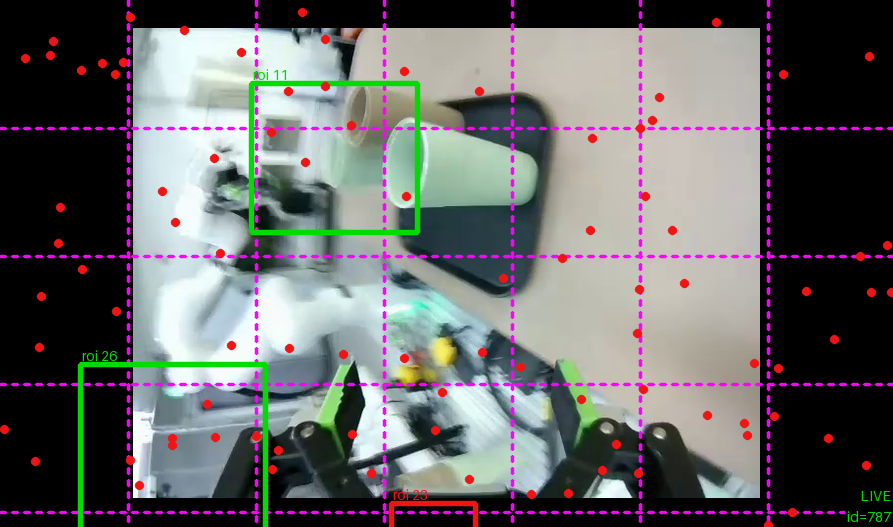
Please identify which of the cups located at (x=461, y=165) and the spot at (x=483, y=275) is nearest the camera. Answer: The cups located at (x=461, y=165)
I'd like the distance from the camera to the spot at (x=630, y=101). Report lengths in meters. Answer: 0.288 m
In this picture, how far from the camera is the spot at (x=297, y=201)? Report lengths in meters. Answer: 3.680 m
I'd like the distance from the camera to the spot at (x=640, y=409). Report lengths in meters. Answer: 0.302 m
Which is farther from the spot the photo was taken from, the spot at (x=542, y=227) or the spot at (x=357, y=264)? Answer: The spot at (x=357, y=264)
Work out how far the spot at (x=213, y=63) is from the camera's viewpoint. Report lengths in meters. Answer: 2.780 m
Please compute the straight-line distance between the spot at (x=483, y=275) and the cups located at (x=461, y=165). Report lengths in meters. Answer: 0.202 m
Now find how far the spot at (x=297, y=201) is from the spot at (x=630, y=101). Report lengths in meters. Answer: 3.931 m
